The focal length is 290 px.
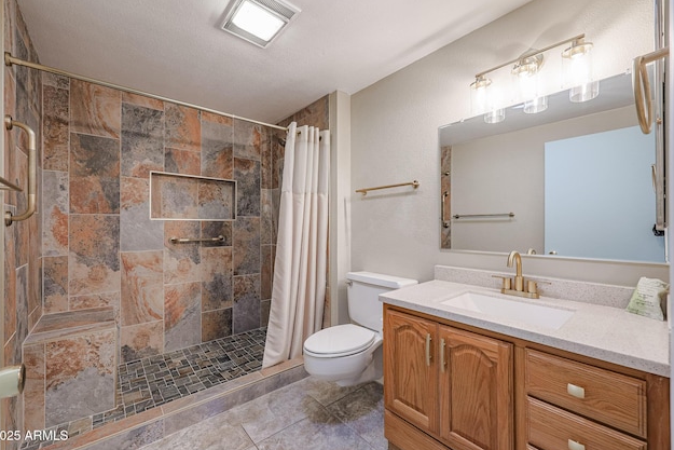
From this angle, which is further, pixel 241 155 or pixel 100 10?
pixel 241 155

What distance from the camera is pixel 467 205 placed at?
1714mm

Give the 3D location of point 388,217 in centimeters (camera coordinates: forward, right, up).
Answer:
(211, 38, 5)

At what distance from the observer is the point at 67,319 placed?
6.21ft

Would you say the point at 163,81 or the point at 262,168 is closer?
the point at 163,81

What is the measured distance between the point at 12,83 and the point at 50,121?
0.91 meters

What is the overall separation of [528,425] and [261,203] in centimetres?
272

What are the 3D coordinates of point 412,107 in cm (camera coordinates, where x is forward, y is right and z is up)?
(195, 51, 79)

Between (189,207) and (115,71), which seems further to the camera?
(189,207)

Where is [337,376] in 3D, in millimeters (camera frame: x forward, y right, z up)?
(1635, 1, -858)

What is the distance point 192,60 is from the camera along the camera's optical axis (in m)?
1.91

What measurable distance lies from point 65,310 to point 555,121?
10.9 ft

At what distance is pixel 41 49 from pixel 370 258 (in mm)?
2504

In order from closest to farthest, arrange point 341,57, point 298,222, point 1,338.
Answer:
1. point 1,338
2. point 341,57
3. point 298,222

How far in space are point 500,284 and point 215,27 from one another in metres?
2.08

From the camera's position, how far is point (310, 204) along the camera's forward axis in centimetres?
233

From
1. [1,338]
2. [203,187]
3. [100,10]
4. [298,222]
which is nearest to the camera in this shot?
[1,338]

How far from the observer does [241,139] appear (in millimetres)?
2920

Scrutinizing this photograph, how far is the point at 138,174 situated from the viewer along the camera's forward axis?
2.39m

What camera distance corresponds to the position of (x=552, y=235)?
1.40 meters

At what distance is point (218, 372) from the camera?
85.8 inches

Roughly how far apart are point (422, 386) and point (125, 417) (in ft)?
5.56

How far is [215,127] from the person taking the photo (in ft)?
9.03
